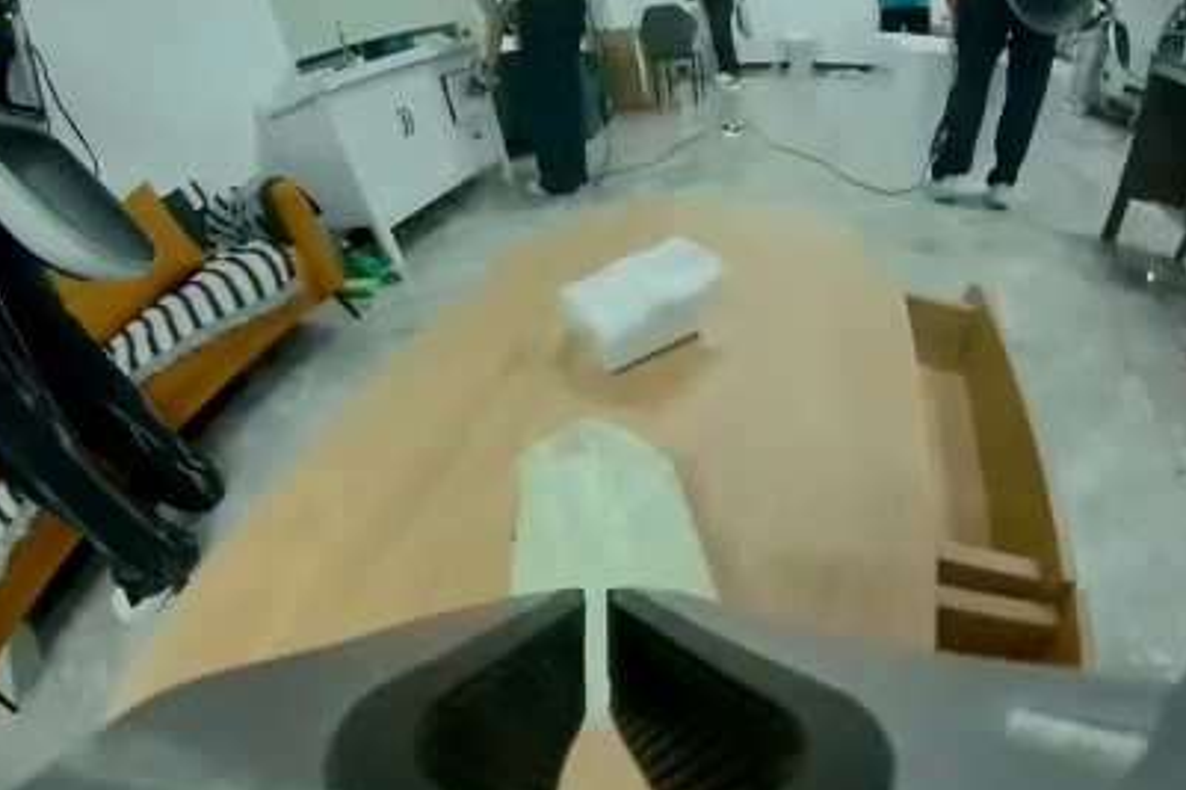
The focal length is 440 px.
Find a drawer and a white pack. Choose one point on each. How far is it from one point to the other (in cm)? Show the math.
Drawer: at (992, 457), depth ≈ 33.9 cm
White pack: at (640, 303), depth ≈ 35.2 cm
Difference in the image plane ≈ 37.3 cm
Depth difference = 35.2 − 33.9 = 1.3 cm
Straight-line distance = √(difference in the image plane² + depth difference²) = √(37.3² + 1.3²) = 37.3 cm
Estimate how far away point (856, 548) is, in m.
0.231
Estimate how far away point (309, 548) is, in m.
0.294
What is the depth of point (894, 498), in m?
0.248
